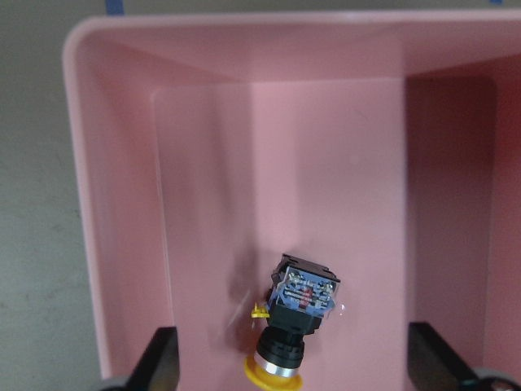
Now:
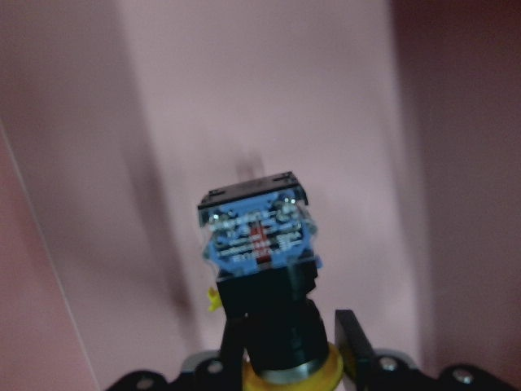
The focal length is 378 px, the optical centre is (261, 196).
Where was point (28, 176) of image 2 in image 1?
[172, 228]
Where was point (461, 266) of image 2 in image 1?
[431, 312]
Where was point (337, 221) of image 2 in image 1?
[361, 276]
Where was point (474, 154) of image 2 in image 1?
[443, 243]
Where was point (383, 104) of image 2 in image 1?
[395, 209]
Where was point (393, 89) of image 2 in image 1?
[401, 201]
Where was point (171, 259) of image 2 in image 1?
[253, 291]
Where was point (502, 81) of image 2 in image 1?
[461, 204]
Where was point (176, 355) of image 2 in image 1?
[242, 360]
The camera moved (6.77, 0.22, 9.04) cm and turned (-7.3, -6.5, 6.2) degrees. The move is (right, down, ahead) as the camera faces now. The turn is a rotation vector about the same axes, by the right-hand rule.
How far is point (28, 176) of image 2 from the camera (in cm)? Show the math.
Match in image 1: (172, 228)
Lens distortion: small
Corrected for the turn = (172, 228) rotated by (7.3, 6.5, -6.2) degrees = (218, 187)
Parallax in x = 218 - 28 = 190 px
Pixels from centre = 218 - 261 = -43 px
Depth = (focal length * move right - pixels from centre * move ahead) / parallax = (378 * 6.77 - (-43) * 9.04) / 190 = (2559.06 - (-388.72)) / 190 = 2947.78 / 190 = 15.5 cm
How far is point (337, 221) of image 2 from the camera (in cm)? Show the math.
Match in image 1: (361, 276)
Lens distortion: small
Corrected for the turn = (361, 276) rotated by (7.3, 6.5, -6.2) degrees = (412, 215)
Parallax in x = 412 - 337 = 75 px
Pixels from centre = 412 - 261 = 151 px
Depth = (focal length * move right - pixels from centre * move ahead) / parallax = (378 * 6.77 - 151 * 9.04) / 75 = (2559.06 - 1365.04) / 75 = 1194.02 / 75 = 15.9 cm
